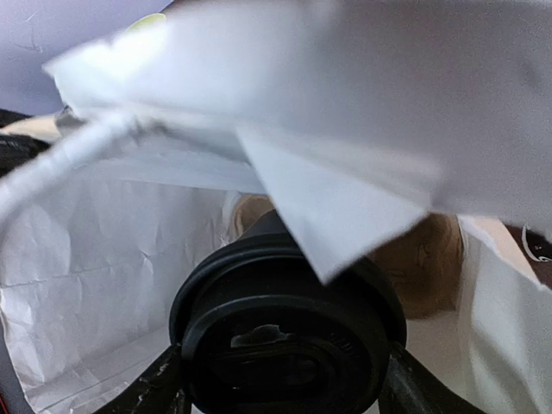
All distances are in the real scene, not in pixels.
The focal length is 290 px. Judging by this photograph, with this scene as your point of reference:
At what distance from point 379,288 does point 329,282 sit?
0.055ft

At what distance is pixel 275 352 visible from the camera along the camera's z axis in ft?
0.265

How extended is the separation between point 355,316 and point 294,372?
1.10 inches

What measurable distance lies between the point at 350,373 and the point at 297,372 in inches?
0.66

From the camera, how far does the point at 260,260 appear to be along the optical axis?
3.50 inches

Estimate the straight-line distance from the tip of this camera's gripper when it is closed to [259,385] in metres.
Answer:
0.013

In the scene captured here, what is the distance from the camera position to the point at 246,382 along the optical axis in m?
0.085

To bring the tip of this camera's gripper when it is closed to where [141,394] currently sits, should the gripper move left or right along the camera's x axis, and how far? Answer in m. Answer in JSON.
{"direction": "left", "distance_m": 0.038}

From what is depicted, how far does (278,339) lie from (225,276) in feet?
0.084

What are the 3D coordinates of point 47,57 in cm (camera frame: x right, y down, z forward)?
(-53.7, -33.9, 46.4)

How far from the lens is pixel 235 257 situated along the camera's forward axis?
0.292 feet

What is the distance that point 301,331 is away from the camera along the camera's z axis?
0.080 metres

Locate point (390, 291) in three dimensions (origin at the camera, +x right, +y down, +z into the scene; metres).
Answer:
(0.036, 0.029, 0.089)

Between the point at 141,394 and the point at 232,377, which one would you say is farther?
the point at 232,377

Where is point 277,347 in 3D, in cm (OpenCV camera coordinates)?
(-0.1, 4.3, 8.1)

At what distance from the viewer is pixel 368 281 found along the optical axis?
87mm

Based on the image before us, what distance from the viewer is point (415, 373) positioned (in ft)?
0.217

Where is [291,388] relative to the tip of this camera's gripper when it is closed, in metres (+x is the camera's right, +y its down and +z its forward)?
(0.002, 0.007, -0.007)

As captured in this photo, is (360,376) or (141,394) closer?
(141,394)

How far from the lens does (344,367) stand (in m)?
0.080

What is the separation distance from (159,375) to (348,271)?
0.065 meters

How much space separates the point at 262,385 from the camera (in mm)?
85

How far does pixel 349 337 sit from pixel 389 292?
0.068 feet
